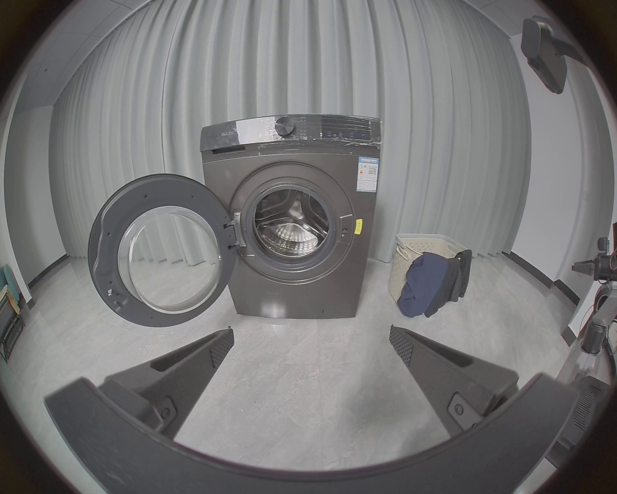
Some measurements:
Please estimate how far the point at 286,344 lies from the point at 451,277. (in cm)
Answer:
86.3 centimetres
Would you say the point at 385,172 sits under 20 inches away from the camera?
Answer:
nope
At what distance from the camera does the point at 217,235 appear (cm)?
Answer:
51.0 centimetres
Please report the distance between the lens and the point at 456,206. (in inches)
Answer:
41.9 inches
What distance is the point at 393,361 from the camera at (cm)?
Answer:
56.4 centimetres
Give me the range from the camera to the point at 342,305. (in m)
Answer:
0.738 metres
